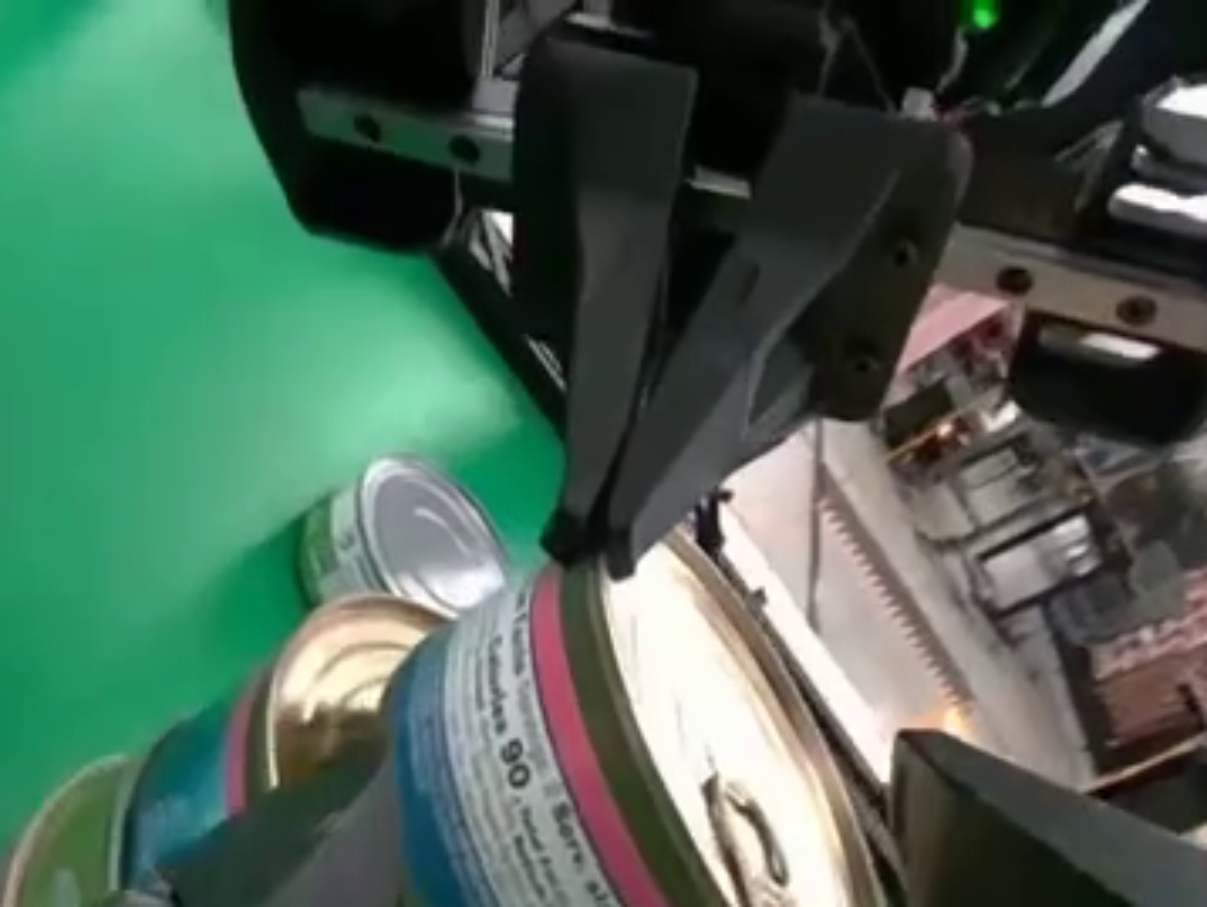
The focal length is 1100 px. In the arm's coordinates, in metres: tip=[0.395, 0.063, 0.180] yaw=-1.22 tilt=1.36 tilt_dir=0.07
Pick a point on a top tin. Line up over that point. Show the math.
Top tin: pixel (615, 824)
Spot straight below the gripper: below the image
Offset right in the image ≈ 0.021 m
Offset up in the image ≈ 0.016 m
Image right, in the arm's axes = (cos(yaw), sin(yaw)) = (cos(-1.22), sin(-1.22)) = (0.344, -0.939)
Image up, in the arm's axes = (-sin(yaw), cos(yaw)) = (0.939, 0.344)
Move = offset right × image right + offset up × image up = 0.021 × (0.344, -0.939) + 0.016 × (0.939, 0.344) = (0.022, -0.014) m
New position = tip + move = (0.395, 0.063) + (0.022, -0.014) = (0.417, 0.049) m
Distance to move = √(0.022² + (-0.014)²) = 0.026 m
Lined up before moving (within 0.02 m)? 0.026 ≥ 0.02, so no
